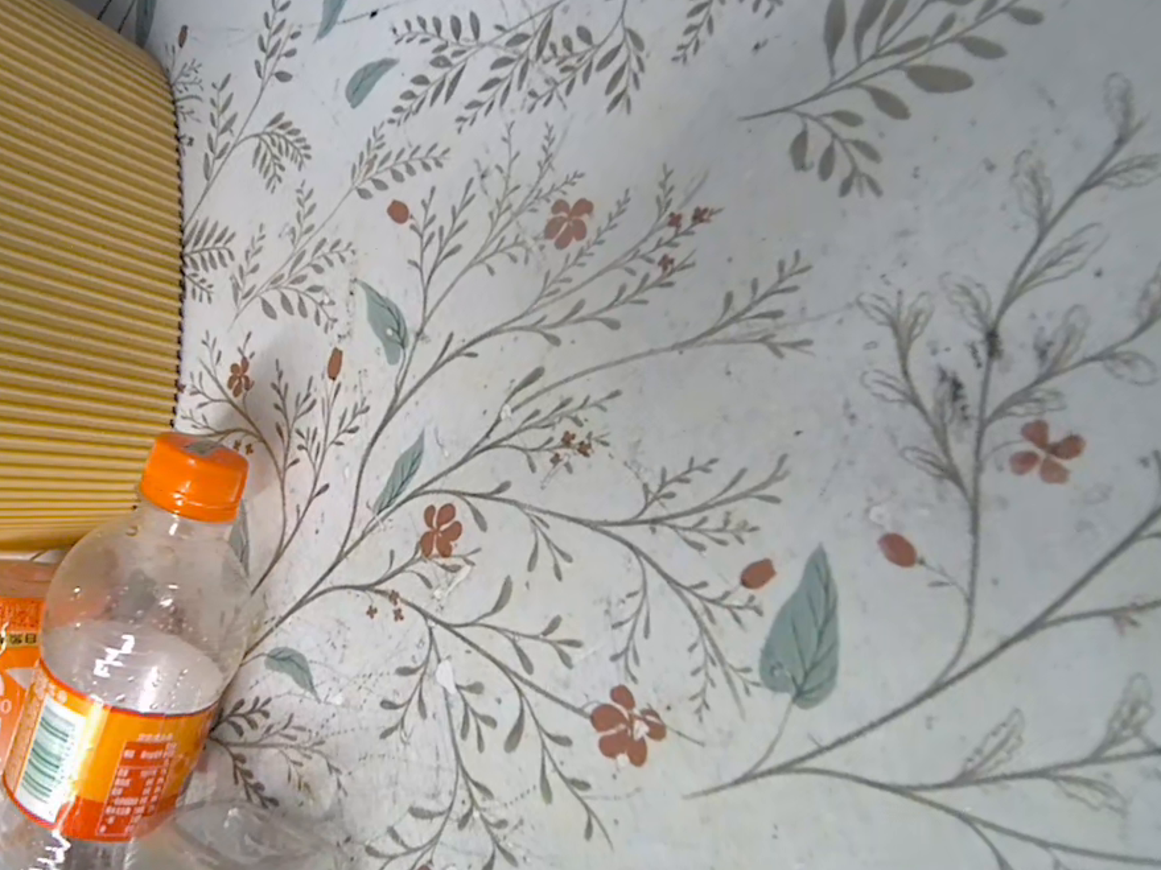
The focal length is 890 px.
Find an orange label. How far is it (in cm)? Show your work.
Location: (95, 774)
Edges: (14, 742), (185, 782)
Span in the image = sqrt((185 - 14)**2 + (782 - 742)**2) = 176 px
Real span ~ 5.1 cm
Distance from the camera = focal length * real span / span in the image = 890 * 5.1 / 176 = 25.8 cm
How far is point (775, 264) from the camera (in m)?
0.211
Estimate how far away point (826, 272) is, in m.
0.204
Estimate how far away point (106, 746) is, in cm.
26.3
